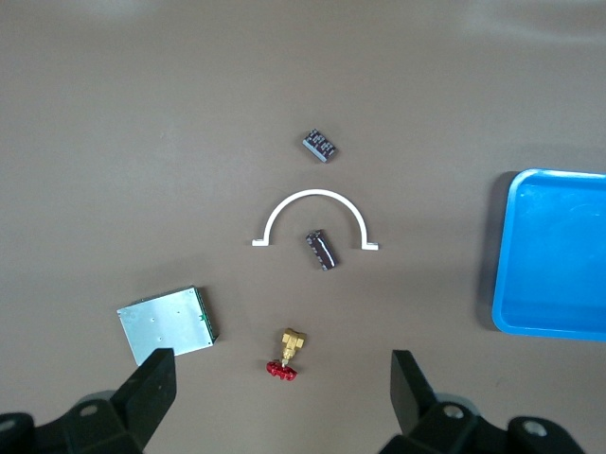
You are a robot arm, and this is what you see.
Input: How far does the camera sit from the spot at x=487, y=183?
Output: around 0.586 metres
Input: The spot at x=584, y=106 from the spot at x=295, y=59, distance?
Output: around 0.461 metres
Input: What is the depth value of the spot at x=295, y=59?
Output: around 0.570 metres
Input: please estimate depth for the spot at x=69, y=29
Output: around 0.565 metres
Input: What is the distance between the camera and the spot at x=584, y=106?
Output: around 0.573 metres
